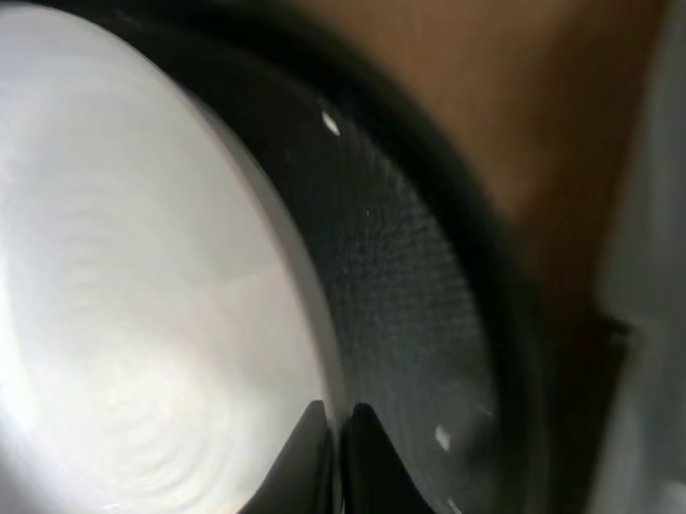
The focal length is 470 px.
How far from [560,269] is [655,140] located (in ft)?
0.177

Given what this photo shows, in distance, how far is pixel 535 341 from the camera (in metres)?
0.163

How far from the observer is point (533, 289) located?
0.173m

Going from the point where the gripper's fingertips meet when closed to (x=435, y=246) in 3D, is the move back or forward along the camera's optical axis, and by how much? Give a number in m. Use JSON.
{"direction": "forward", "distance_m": 0.076}

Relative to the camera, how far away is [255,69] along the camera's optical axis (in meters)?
0.169

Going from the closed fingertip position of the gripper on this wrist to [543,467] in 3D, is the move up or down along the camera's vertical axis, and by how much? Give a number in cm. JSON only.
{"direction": "down", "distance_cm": 3.8}

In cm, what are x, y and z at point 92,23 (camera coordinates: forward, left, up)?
(16.9, 9.4, 8.7)

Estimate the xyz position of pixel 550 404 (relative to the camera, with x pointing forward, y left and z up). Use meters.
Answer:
(0.160, -0.071, -0.051)

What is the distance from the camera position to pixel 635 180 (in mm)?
168

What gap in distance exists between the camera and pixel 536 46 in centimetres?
17.1

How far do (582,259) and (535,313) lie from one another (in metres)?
0.028

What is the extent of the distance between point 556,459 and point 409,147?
0.120 metres

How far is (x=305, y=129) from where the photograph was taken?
0.557ft

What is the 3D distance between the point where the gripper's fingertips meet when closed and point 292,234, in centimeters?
8.9

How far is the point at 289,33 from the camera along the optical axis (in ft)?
0.550

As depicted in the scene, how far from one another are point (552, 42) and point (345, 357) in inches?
5.48

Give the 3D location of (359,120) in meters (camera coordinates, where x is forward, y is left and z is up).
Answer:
(0.169, -0.006, 0.050)

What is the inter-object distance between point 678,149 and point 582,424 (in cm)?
10.4

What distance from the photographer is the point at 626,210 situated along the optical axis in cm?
16.8

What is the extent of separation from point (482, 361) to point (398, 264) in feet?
0.155

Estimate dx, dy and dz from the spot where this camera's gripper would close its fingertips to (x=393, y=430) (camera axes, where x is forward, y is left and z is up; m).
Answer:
(0.082, -0.022, -0.031)

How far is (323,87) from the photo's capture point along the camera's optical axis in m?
0.169
